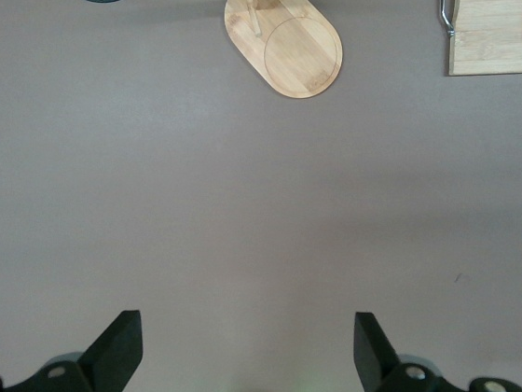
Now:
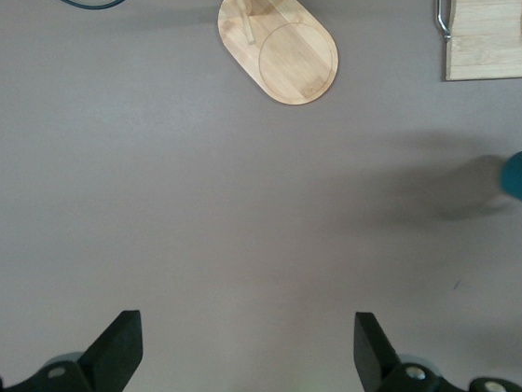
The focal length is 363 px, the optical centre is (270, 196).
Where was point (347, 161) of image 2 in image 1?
[350, 154]
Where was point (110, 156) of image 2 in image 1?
[116, 147]
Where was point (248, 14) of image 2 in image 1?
[254, 8]
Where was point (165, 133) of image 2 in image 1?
[171, 125]
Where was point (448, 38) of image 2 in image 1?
[452, 33]
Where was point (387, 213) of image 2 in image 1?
[389, 206]
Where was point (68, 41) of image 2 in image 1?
[76, 34]
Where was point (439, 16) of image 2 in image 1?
[443, 11]
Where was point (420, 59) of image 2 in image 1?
[424, 54]
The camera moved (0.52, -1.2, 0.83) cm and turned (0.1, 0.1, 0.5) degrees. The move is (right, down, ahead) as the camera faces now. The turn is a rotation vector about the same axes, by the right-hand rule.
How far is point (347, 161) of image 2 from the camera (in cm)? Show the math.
Match in image 1: (350, 154)
Lens distortion: small
Corrected for the turn = (350, 154) rotated by (-0.1, -0.1, -0.5) degrees = (349, 154)
Parallax in y = 154 - 161 = -7 px, too small to triangulate
Depth ≈ 62.2 cm
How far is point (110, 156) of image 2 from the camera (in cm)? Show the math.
Match in image 1: (116, 147)
Lens distortion: small
Corrected for the turn = (116, 147) rotated by (-0.1, -0.1, -0.5) degrees = (115, 149)
Parallax in y = 149 - 156 = -7 px, too small to triangulate
Depth ≈ 63.0 cm
